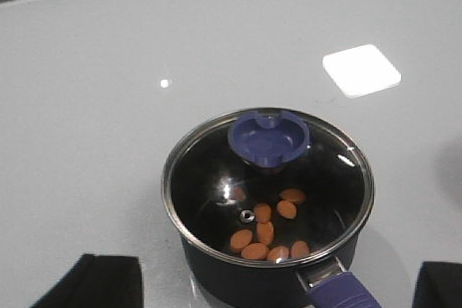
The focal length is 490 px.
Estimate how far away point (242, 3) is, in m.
0.75
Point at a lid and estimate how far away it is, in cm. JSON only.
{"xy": [268, 186], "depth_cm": 48.2}
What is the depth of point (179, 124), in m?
0.57
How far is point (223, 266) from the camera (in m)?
0.36
